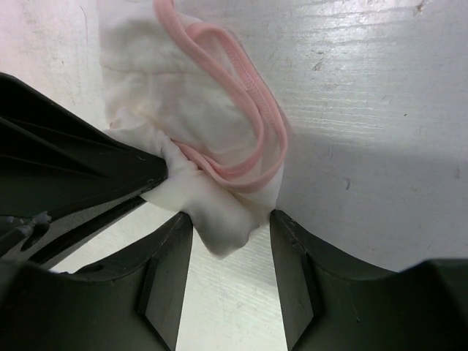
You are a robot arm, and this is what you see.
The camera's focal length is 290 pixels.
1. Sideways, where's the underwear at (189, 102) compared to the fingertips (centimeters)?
1.8cm to the left
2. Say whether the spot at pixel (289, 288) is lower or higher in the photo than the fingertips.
lower
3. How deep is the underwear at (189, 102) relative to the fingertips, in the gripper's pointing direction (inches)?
approx. 1.4in
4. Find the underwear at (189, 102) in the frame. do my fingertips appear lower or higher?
lower
